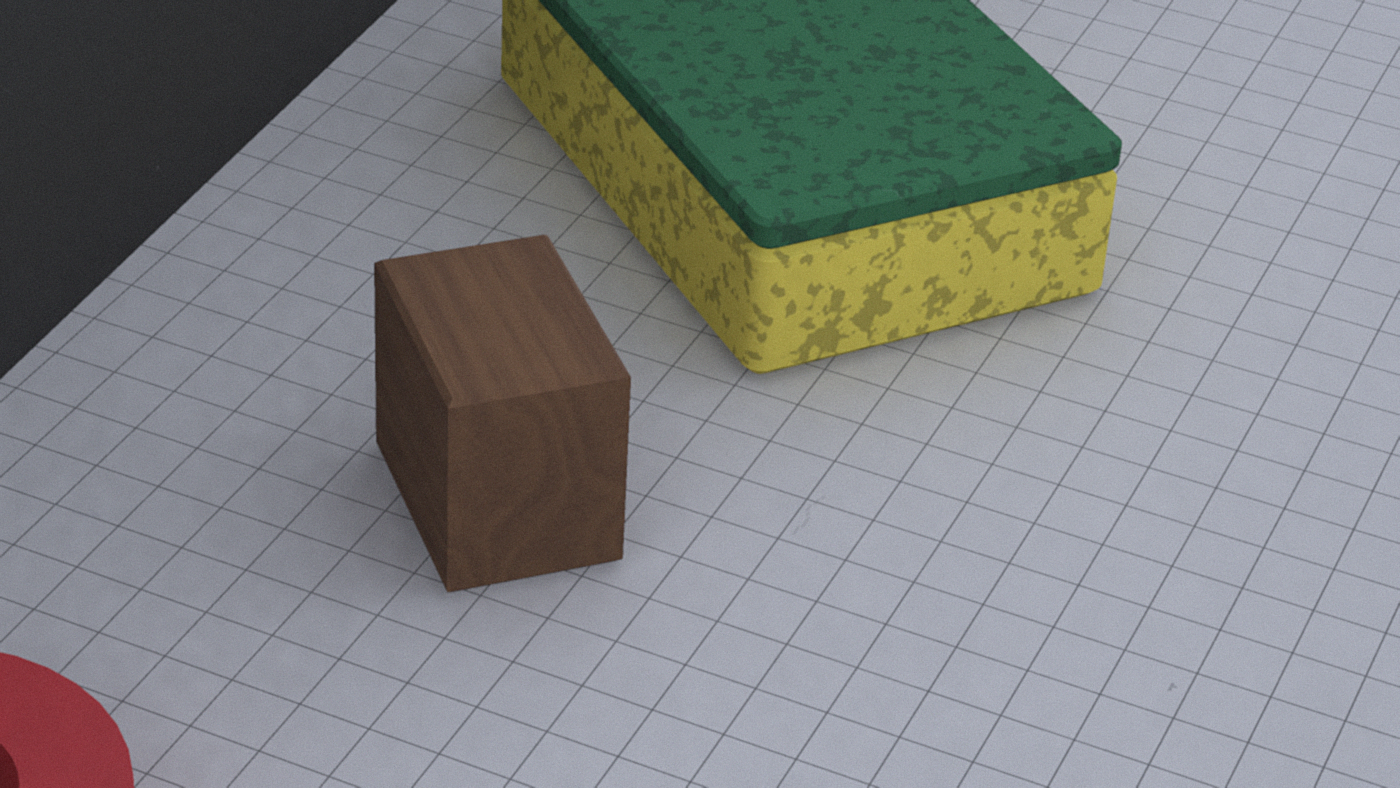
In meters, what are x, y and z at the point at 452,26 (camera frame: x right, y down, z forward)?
(-0.049, -0.073, 0.658)

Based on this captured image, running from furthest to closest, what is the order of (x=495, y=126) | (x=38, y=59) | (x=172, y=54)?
(x=495, y=126)
(x=172, y=54)
(x=38, y=59)

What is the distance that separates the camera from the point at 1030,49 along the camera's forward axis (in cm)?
66.2

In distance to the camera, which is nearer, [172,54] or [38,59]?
[38,59]

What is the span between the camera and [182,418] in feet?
1.796

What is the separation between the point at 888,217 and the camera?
55.6cm

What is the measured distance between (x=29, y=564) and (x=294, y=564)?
0.041m

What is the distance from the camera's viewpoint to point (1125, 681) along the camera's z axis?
1.656 feet

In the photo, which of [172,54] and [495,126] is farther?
[495,126]

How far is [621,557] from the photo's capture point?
0.521 meters

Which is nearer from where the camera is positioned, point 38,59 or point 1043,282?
point 38,59

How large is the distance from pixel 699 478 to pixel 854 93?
8.2 centimetres

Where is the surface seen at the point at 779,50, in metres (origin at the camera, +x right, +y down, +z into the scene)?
(0.014, -0.062, 0.592)

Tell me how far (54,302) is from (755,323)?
0.394 ft

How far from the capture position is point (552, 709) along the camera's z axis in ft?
1.617

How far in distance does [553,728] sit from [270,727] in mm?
42

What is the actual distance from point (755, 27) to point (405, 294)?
113mm

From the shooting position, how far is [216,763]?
48.0 centimetres

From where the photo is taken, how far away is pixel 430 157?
2.027 ft

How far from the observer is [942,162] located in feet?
1.849

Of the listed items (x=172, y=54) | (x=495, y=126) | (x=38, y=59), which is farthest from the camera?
(x=495, y=126)

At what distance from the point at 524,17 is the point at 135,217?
8.6cm

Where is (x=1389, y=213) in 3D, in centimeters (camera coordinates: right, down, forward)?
(12.9, -3.4, 61.8)
